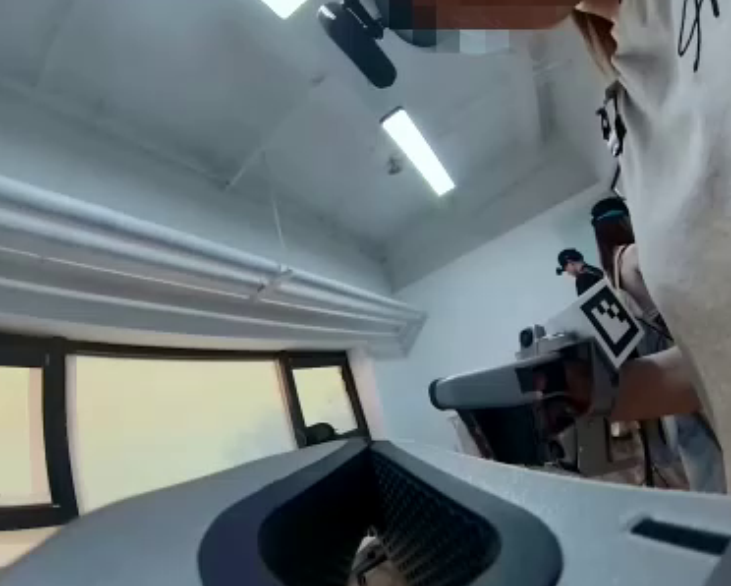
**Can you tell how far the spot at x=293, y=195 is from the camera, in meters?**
2.963 m

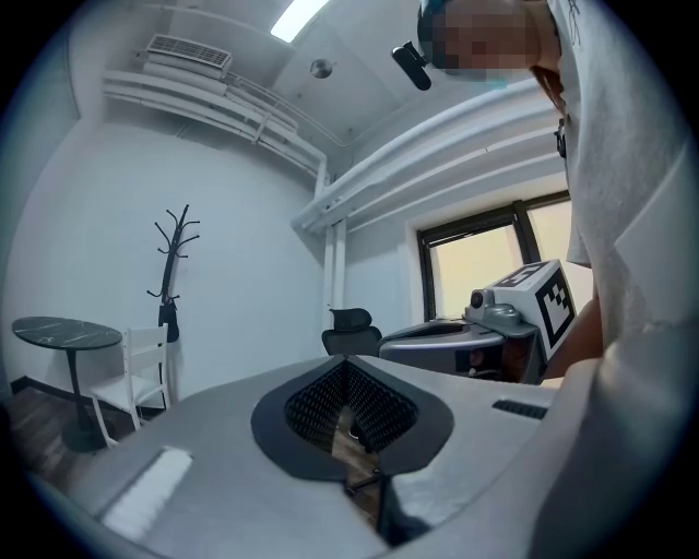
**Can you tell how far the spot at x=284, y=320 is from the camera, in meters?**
1.611 m

